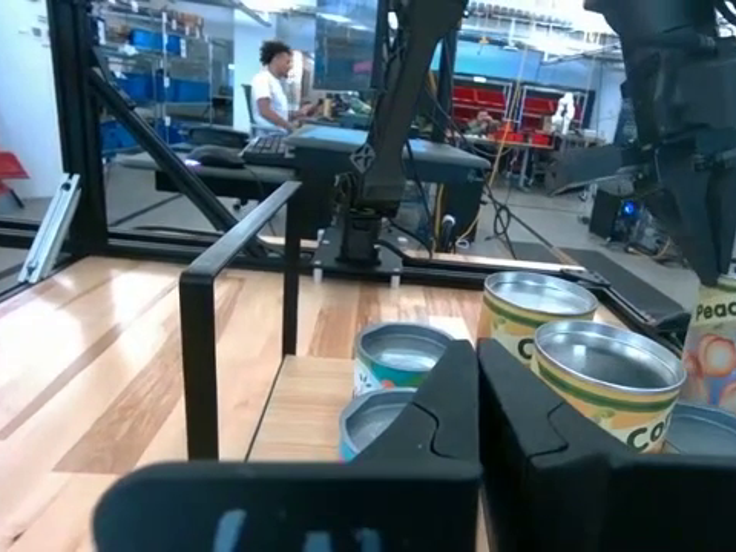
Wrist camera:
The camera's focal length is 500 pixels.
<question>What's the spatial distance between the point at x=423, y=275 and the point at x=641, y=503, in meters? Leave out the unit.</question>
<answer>0.692</answer>
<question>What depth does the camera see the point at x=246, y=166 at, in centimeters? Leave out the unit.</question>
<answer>116.2</answer>
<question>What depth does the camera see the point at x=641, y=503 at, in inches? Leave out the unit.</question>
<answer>1.5</answer>
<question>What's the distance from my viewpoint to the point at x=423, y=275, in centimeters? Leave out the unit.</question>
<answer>72.8</answer>
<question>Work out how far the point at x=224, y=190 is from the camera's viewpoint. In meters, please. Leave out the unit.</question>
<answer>1.109</answer>
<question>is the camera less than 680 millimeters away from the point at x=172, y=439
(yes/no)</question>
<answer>Yes.</answer>
